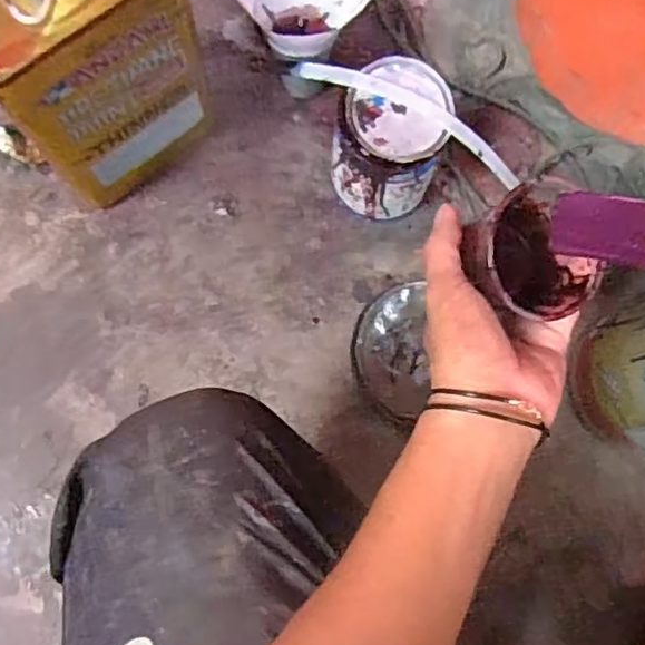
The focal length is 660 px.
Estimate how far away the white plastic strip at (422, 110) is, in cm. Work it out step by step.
Opposite edges: (300, 63), (519, 182)
Physical span: about 22.7 cm
Apparent span = sqrt((519 - 300)^2 + (182 - 63)^2) = 249 px
Depth = focal length * physical span / apparent span = 660 * 22.7 / 249 = 60.2 cm
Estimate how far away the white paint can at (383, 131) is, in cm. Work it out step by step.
Opposite edges: (394, 55), (394, 219)
Physical span: about 15.9 cm
Apparent span = 219 - 55 = 164 px
Depth = focal length * physical span / apparent span = 660 * 15.9 / 164 = 64.0 cm
